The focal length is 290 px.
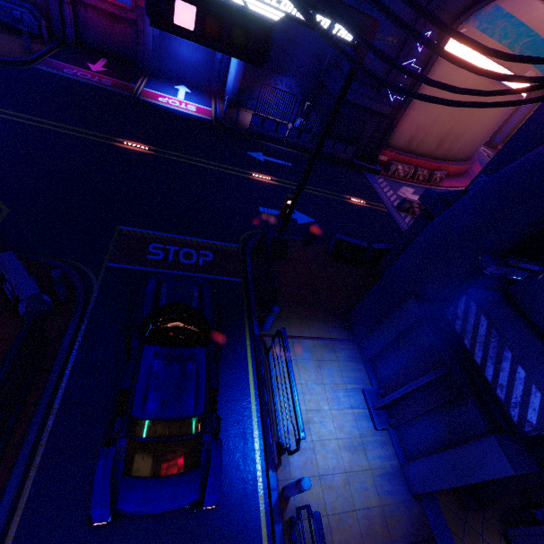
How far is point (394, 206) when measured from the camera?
61.7ft

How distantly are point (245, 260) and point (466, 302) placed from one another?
700cm

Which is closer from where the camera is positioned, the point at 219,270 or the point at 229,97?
the point at 219,270

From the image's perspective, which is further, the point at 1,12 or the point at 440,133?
the point at 440,133

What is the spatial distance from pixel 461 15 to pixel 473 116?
31.0 feet

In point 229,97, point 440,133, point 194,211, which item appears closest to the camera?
point 194,211

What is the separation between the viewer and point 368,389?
8.31 metres

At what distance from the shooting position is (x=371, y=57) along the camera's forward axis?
58.7ft

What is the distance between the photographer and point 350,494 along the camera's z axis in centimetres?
640

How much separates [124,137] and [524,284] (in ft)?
52.7

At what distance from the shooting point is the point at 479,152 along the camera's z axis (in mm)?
44674

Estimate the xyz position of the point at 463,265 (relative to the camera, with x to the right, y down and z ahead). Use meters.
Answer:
(4.51, -0.15, 6.71)

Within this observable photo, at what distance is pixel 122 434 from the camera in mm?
4670

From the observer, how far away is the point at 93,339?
7074mm

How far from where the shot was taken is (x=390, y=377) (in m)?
8.11

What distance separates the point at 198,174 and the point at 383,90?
14.1 m

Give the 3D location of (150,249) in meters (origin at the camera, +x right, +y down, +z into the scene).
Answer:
(-4.07, -0.75, 9.61)

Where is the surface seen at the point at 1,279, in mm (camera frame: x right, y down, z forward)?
(-6390, 169, 6817)

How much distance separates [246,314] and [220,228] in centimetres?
417

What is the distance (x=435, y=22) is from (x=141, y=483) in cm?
872

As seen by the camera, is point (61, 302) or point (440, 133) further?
point (440, 133)

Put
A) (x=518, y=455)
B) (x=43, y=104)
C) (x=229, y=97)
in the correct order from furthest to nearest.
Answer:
1. (x=229, y=97)
2. (x=43, y=104)
3. (x=518, y=455)

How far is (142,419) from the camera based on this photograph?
480 centimetres
